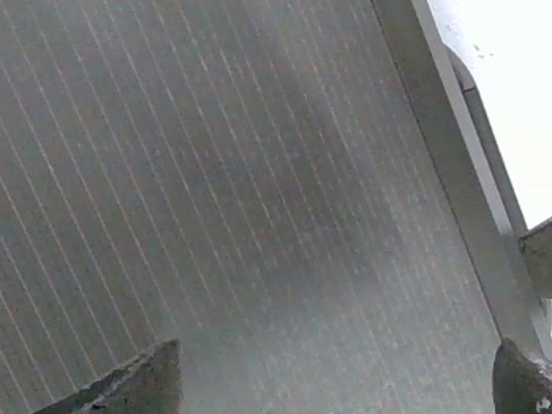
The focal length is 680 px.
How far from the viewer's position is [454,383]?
168 millimetres

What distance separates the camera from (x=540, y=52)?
0.988ft

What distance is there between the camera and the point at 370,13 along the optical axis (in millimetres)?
169

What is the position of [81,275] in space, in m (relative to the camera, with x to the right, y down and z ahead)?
(-0.041, 0.015, 0.148)

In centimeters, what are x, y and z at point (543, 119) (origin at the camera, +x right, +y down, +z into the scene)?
(12.0, -3.9, 29.9)

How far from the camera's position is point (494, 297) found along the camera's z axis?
0.174 metres

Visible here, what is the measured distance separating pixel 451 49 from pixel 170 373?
203 millimetres

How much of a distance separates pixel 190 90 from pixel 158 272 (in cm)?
4.1

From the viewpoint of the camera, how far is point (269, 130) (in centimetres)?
16.1

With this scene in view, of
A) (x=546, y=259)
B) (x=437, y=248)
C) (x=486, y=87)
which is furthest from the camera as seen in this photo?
(x=486, y=87)

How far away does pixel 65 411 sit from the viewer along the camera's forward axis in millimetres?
104

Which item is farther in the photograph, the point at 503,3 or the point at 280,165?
the point at 503,3

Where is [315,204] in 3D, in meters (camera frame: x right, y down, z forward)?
(0.010, 0.000, 0.162)

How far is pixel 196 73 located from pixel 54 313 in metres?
0.061

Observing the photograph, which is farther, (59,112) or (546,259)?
(546,259)

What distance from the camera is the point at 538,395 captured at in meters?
0.109

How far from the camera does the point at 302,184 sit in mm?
162

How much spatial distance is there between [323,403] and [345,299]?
26mm

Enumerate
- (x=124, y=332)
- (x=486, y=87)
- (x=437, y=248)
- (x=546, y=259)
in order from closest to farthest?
1. (x=124, y=332)
2. (x=437, y=248)
3. (x=546, y=259)
4. (x=486, y=87)

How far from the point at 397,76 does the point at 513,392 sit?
83 mm

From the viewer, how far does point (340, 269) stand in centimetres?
16.3

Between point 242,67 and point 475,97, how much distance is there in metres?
0.160
